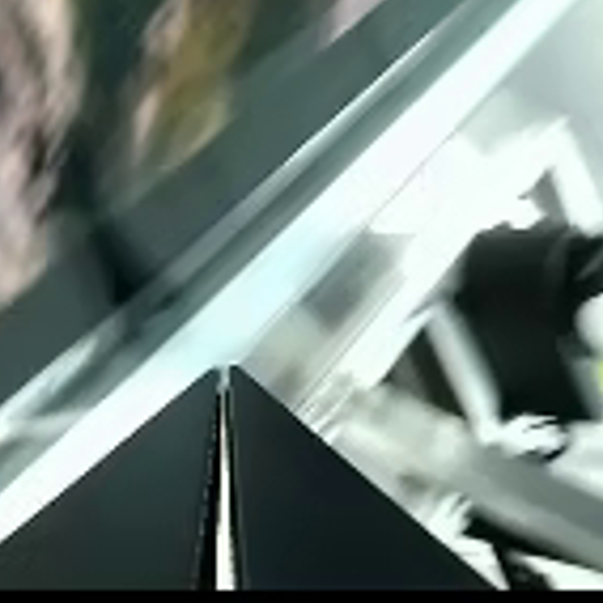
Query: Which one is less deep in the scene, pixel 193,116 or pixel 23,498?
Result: pixel 23,498
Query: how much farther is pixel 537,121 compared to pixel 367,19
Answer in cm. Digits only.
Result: 14.1
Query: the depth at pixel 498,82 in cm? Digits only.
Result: 79.6
